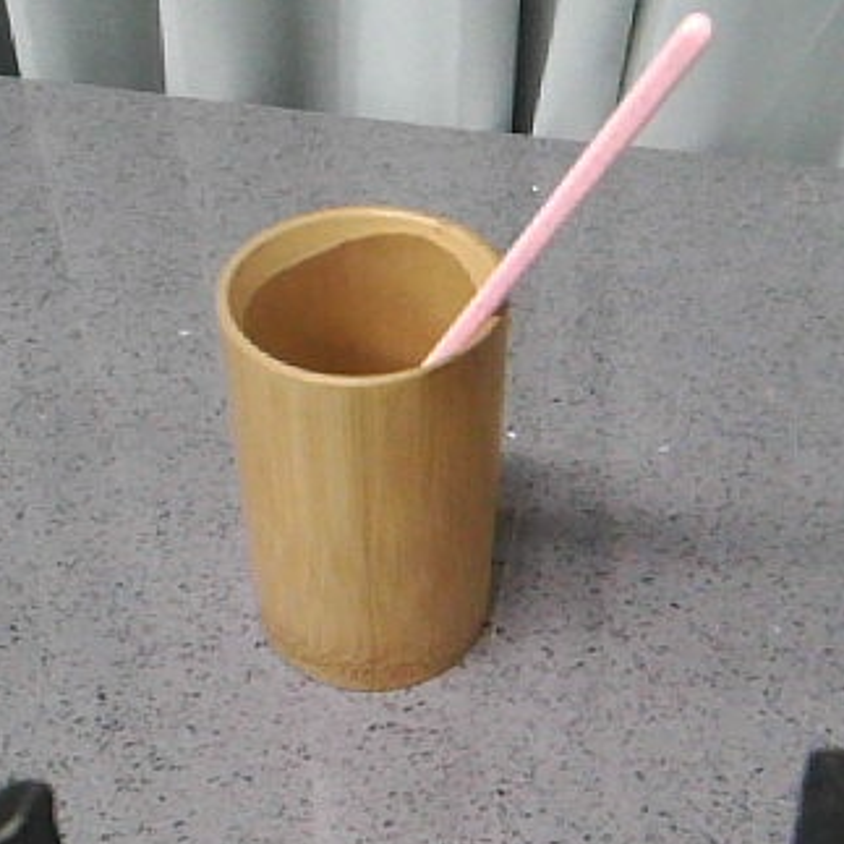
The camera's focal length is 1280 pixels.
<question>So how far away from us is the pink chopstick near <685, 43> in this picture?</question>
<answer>Approx. 0.276 m</answer>
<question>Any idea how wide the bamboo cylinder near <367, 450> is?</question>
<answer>Approx. 0.074 m</answer>
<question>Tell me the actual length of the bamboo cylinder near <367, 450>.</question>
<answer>Approx. 0.148 m</answer>
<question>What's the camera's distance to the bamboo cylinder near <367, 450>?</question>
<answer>Approx. 0.333 m</answer>
